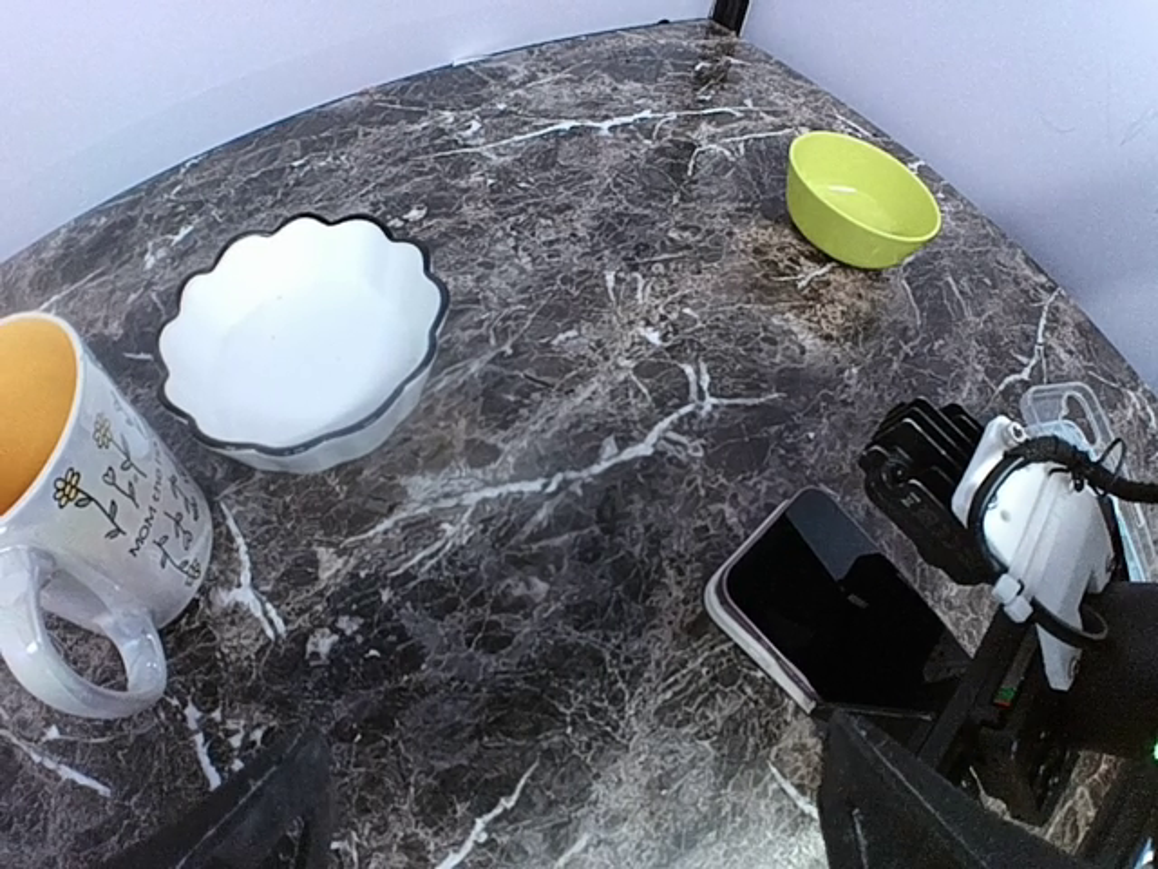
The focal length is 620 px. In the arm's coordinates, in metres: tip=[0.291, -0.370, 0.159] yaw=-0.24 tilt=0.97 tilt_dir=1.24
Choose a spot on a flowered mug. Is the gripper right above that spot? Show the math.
Flowered mug: pixel (82, 491)
Going straight down, the gripper lands at: (530, 775)
Error right in the image ≈ -0.142 m
Error up in the image ≈ 0.063 m
Image right, in the arm's axes = (cos(yaw), sin(yaw)) = (cos(-0.24), sin(-0.24)) = (0.971, -0.238)
Image up, in the arm's axes = (-sin(yaw), cos(yaw)) = (0.238, 0.971)
Move = error right × image right + error up × image up = -0.142 × (0.971, -0.238) + 0.063 × (0.238, 0.971) = (-0.123, 0.095) m
Target = tip + move = (0.291, -0.370) + (-0.123, 0.095) = (0.168, -0.275) m
Length of the move = √((-0.123)² + 0.095²) = 0.155 m
Lined up (within 0.02 m)? 0.155 ≥ 0.02, so no
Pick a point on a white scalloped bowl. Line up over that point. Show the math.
White scalloped bowl: pixel (299, 353)
Going straight down, the gripper lands at: (530, 775)
Error right in the image ≈ -0.119 m
Error up in the image ≈ 0.186 m
Image right, in the arm's axes = (cos(yaw), sin(yaw)) = (cos(-0.24), sin(-0.24)) = (0.971, -0.238)
Image up, in the arm's axes = (-sin(yaw), cos(yaw)) = (0.238, 0.971)
Move = error right × image right + error up × image up = -0.119 × (0.971, -0.238) + 0.186 × (0.238, 0.971) = (-0.071, 0.209) m
Target = tip + move = (0.291, -0.370) + (-0.071, 0.209) = (0.220, -0.161) m
Length of the move = √((-0.071)² + 0.209²) = 0.221 m
Already lined up (within 0.02 m)? 0.221 ≥ 0.02, so no
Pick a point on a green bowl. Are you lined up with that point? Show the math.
Green bowl: pixel (863, 198)
Going straight down, the gripper lands at: (530, 775)
Error right in the image ≈ 0.233 m
Error up in the image ≈ 0.349 m
Image right, in the arm's axes = (cos(yaw), sin(yaw)) = (cos(-0.24), sin(-0.24)) = (0.971, -0.238)
Image up, in the arm's axes = (-sin(yaw), cos(yaw)) = (0.238, 0.971)
Move = error right × image right + error up × image up = 0.233 × (0.971, -0.238) + 0.349 × (0.238, 0.971) = (0.309, 0.283) m
Target = tip + move = (0.291, -0.370) + (0.309, 0.283) = (0.600, -0.087) m
Length of the move = √(0.309² + 0.283²) = 0.419 m
Lined up (within 0.02 m)? 0.419 ≥ 0.02, so no
